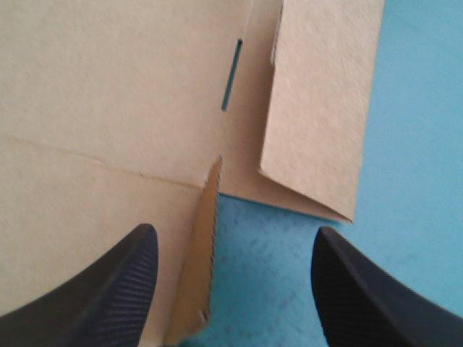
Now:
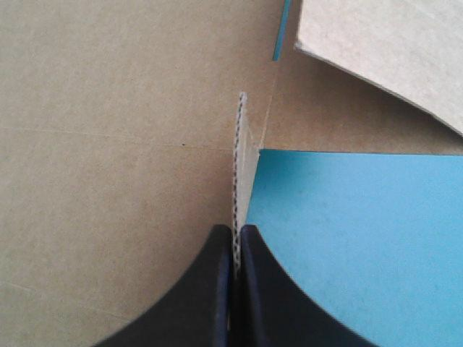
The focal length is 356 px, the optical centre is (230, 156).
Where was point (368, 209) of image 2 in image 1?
out of view
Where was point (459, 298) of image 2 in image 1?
out of view
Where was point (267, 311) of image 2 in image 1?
on the gripper
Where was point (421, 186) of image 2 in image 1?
out of view
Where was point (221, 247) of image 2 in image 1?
on the gripper
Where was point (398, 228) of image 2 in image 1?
out of view
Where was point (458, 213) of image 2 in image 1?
out of view
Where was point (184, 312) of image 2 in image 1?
on the gripper
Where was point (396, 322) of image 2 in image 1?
out of view
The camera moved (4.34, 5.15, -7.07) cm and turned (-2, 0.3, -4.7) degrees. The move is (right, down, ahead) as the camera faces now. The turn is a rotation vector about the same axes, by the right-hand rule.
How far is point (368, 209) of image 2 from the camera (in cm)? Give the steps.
In image 1: out of view, so can't triangulate
Depth: about 31.9 cm
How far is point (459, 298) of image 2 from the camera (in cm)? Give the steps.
In image 1: out of view, so can't triangulate
Depth: about 30.8 cm
